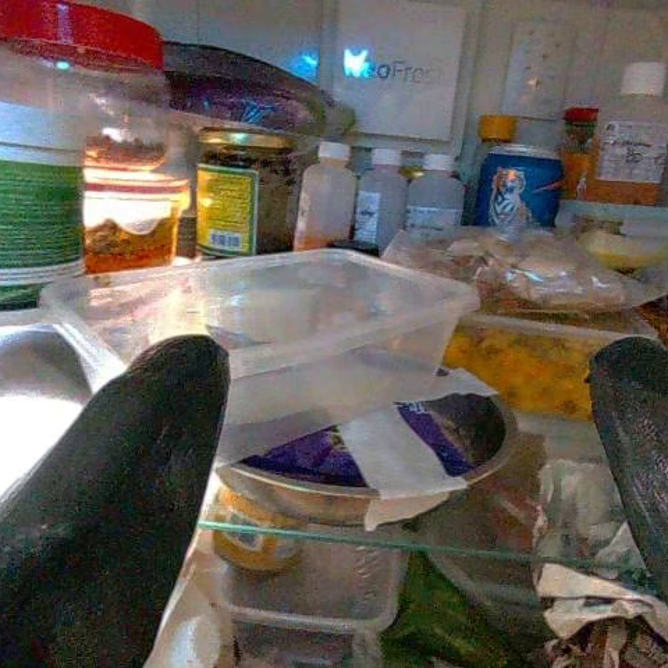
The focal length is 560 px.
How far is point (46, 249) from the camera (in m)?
0.23
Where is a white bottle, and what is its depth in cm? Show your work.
Position in the image: (434, 194)
Opposite edges: (407, 194), (463, 200)
Apparent size = √((463 − 407)² + (200 − 194)²) = 56 px
Physical size ≈ 4.4 cm
Distance from the camera = focal length × physical size ÷ apparent size = 560 × 4.4 ÷ 56 = 44.0 cm
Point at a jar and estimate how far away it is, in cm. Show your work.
Position in the image: (248, 170)
Opposite edges: (196, 192), (292, 192)
Apparent size = 292 − 196 = 96 px
Physical size ≈ 6.0 cm
Distance from the camera = focal length × physical size ÷ apparent size = 560 × 6.0 ÷ 96 = 35.0 cm
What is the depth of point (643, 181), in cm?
40.6
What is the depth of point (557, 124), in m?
0.48
